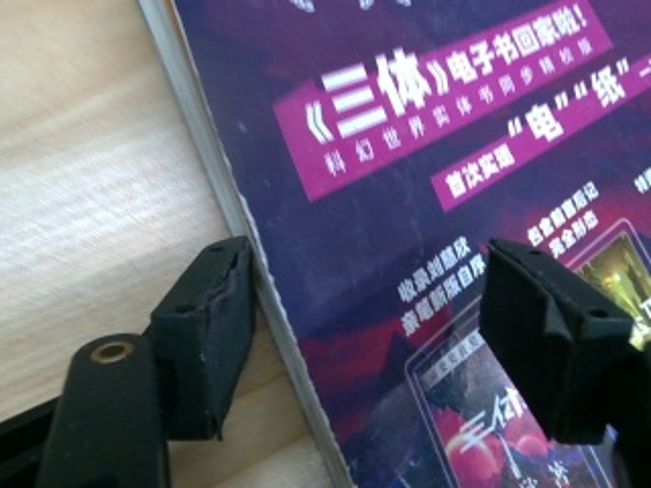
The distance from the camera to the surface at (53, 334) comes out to 0.098 meters.
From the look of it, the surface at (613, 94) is 0.146 meters from the camera.
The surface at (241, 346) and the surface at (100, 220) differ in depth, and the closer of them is the surface at (241, 346).
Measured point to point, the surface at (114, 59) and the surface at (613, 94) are 0.154 meters apart.
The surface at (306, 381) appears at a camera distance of 0.105 meters.
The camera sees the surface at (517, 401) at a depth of 0.099 meters.
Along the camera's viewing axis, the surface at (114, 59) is 0.116 meters out.
